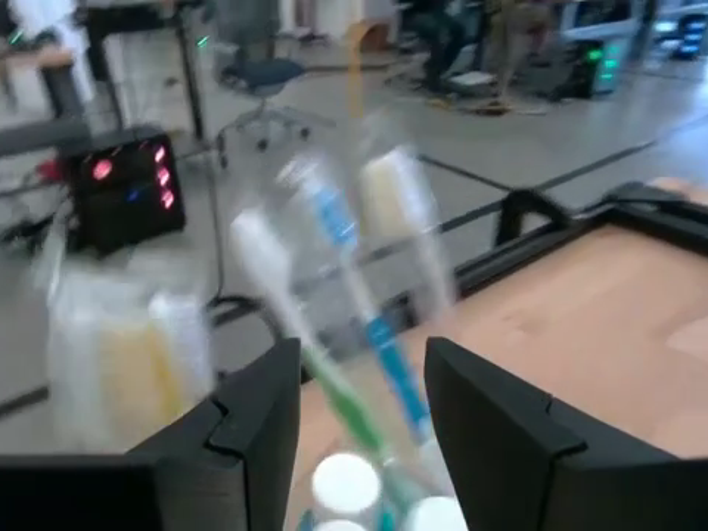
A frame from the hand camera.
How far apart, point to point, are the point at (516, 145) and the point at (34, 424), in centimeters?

309.8 centimeters

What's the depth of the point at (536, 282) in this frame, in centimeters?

42.5 centimeters

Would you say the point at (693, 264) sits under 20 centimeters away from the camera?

no

